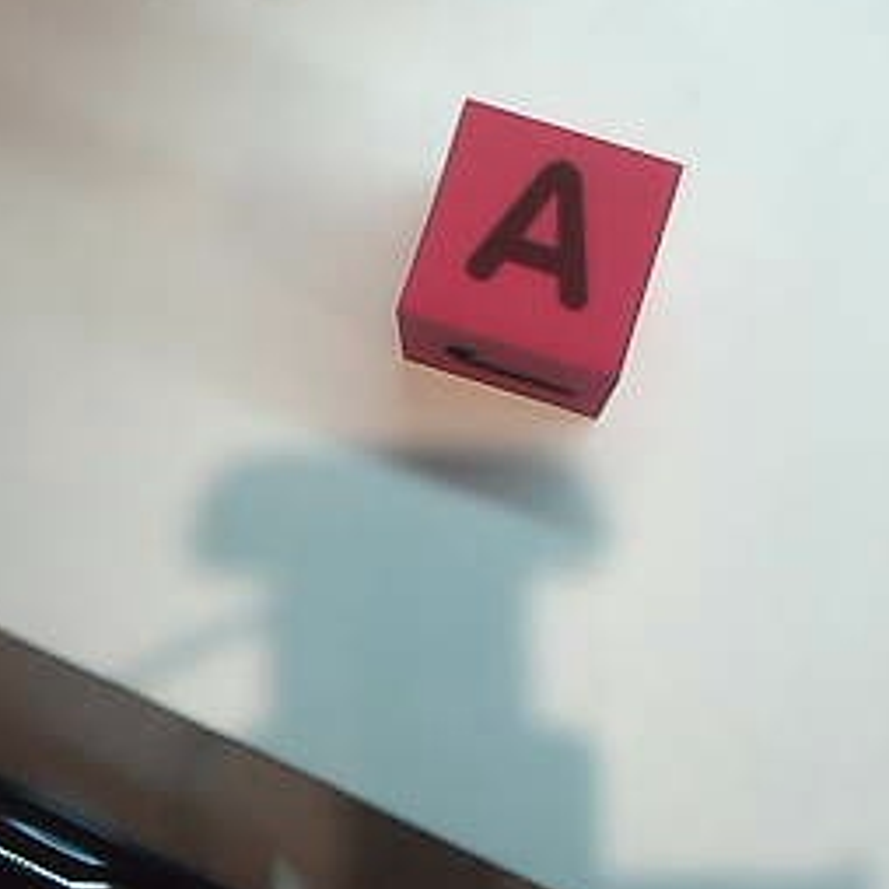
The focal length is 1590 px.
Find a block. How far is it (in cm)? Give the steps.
Pixel: (540, 239)
Edges: (430, 226), (641, 291)
Apparent size = sqrt((641 - 430)**2 + (291 - 226)**2) = 221 px
True size ~ 4.7 cm
Distance from the camera = focal length * true size / apparent size = 1590 * 4.7 / 221 = 33.8 cm
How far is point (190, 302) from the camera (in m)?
0.39
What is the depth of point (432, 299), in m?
0.34
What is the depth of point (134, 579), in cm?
37.6
